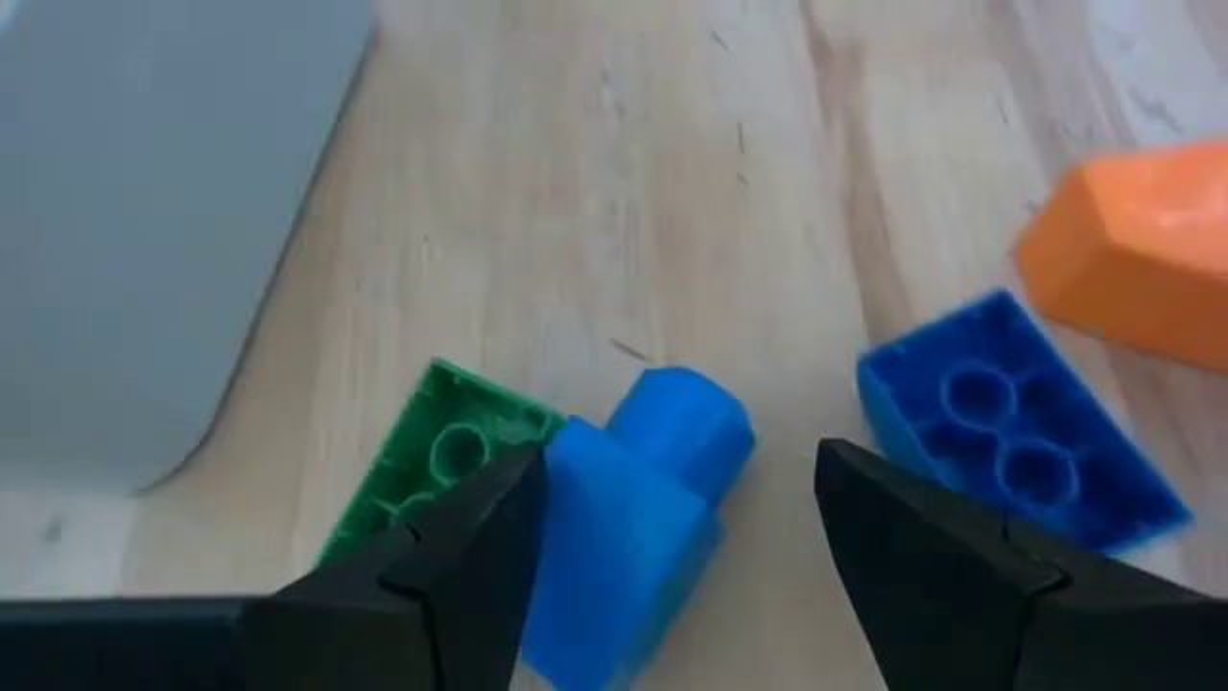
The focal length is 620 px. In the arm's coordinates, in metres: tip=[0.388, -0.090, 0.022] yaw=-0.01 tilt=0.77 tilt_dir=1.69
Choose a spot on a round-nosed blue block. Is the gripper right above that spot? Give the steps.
Round-nosed blue block: pixel (643, 490)
Going straight down, the gripper lands at: (678, 468)
Offset right in the picture ≈ -0.006 m
Offset up in the picture ≈ -0.004 m
Picture right, in the arm's axes = (cos(yaw), sin(yaw)) = (cos(-0.01), sin(-0.01)) = (1.000, -0.010)
Picture up, in the arm's axes = (-sin(yaw), cos(yaw)) = (0.010, 1.000)
Move = offset right * picture right + offset up * picture up = -0.006 * (1.000, -0.010) + (-0.004) * (0.010, 1.000) = (-0.006, -0.004) m
Target = tip + move = (0.388, -0.090) + (-0.006, -0.004) = (0.382, -0.094) m
Length of the move = sqrt((-0.006)^2 + (-0.004)^2) = 0.007 m
Lined up (within 0.02 m)? 0.007 < 0.02, so yes
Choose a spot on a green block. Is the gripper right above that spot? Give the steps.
Green block: pixel (432, 461)
Going straight down, the gripper lands at: (678, 468)
Offset right in the picture ≈ -0.051 m
Offset up in the picture ≈ 0.004 m
Picture right, in the arm's axes = (cos(yaw), sin(yaw)) = (cos(-0.01), sin(-0.01)) = (1.000, -0.010)
Picture up, in the arm's axes = (-sin(yaw), cos(yaw)) = (0.010, 1.000)
Move = offset right * picture right + offset up * picture up = -0.051 * (1.000, -0.010) + 0.004 * (0.010, 1.000) = (-0.051, 0.005) m
Target = tip + move = (0.388, -0.090) + (-0.051, 0.005) = (0.337, -0.085) m
Length of the move = sqrt((-0.051)^2 + 0.005^2) = 0.051 m
Lined up (within 0.02 m)? 0.051 >= 0.02, so no
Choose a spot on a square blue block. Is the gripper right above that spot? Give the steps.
Square blue block: pixel (1017, 442)
Going straight down, the gripper lands at: (678, 468)
Offset right in the picture ≈ 0.061 m
Offset up in the picture ≈ 0.004 m
Picture right, in the arm's axes = (cos(yaw), sin(yaw)) = (cos(-0.01), sin(-0.01)) = (1.000, -0.010)
Picture up, in the arm's axes = (-sin(yaw), cos(yaw)) = (0.010, 1.000)
Move = offset right * picture right + offset up * picture up = 0.061 * (1.000, -0.010) + 0.004 * (0.010, 1.000) = (0.061, 0.003) m
Target = tip + move = (0.388, -0.090) + (0.061, 0.003) = (0.449, -0.087) m
Length of the move = sqrt(0.061^2 + 0.003^2) = 0.061 m
Lined up (within 0.02 m)? 0.061 >= 0.02, so no
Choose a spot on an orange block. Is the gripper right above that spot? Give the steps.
Orange block: pixel (1133, 240)
Going straight down, the gripper lands at: (678, 468)
Offset right in the picture ≈ 0.083 m
Offset up in the picture ≈ 0.036 m
Picture right, in the arm's axes = (cos(yaw), sin(yaw)) = (cos(-0.01), sin(-0.01)) = (1.000, -0.010)
Picture up, in the arm's axes = (-sin(yaw), cos(yaw)) = (0.010, 1.000)
Move = offset right * picture right + offset up * picture up = 0.083 * (1.000, -0.010) + 0.036 * (0.010, 1.000) = (0.083, 0.035) m
Target = tip + move = (0.388, -0.090) + (0.083, 0.035) = (0.471, -0.055) m
Length of the move = sqrt(0.083^2 + 0.035^2) = 0.090 m
Lined up (within 0.02 m)? 0.090 >= 0.02, so no
